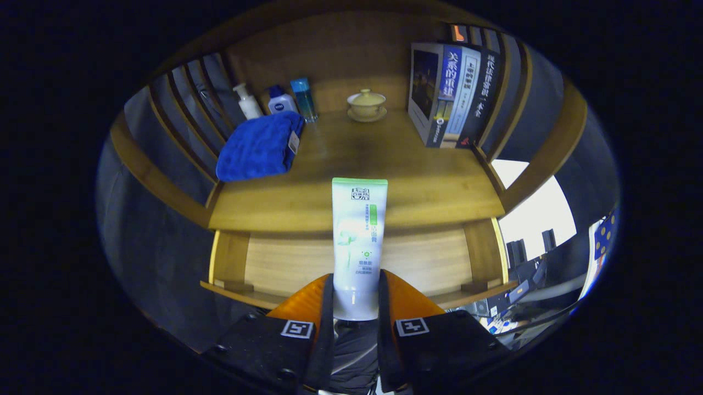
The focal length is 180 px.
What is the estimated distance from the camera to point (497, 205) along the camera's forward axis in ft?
0.841

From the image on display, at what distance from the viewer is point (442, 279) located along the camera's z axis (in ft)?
1.082

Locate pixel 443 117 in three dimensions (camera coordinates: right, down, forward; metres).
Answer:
(0.158, -0.183, 0.264)

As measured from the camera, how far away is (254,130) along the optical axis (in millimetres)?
337

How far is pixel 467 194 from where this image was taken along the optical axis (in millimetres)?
276

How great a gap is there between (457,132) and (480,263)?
0.314 meters

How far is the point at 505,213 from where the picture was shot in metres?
0.245

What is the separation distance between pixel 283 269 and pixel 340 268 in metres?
0.307

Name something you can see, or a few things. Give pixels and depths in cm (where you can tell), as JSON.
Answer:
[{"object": "white tube", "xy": [358, 236], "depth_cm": 12.0}, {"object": "saucer", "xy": [367, 119], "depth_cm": 38.7}, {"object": "folded blue towel", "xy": [258, 147], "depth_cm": 30.9}, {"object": "drawer", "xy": [285, 263], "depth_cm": 36.5}, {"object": "wooden cabinet", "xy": [351, 55]}]

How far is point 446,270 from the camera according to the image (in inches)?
13.31

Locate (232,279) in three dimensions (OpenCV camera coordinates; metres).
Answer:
(-0.271, 0.188, 0.291)

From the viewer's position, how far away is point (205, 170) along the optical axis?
0.885ft

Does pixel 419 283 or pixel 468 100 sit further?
pixel 419 283

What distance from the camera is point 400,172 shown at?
0.315 metres

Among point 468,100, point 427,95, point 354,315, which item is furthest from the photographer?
point 427,95

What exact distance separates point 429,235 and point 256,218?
0.364 meters

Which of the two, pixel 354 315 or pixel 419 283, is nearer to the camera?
pixel 354 315

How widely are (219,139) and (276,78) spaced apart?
23.1 cm
